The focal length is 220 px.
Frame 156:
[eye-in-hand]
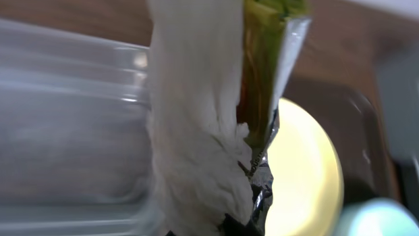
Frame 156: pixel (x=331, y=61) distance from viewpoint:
34.6 cm
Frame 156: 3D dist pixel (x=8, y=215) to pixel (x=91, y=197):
6.7 cm
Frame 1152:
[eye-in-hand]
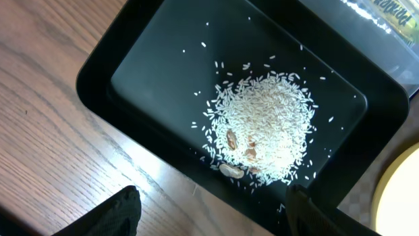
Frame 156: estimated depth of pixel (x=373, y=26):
39.6 cm
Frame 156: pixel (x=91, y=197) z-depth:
21.0 cm
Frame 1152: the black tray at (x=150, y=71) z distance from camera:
22.9 cm
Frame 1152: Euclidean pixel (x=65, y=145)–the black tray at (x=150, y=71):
12.2 cm
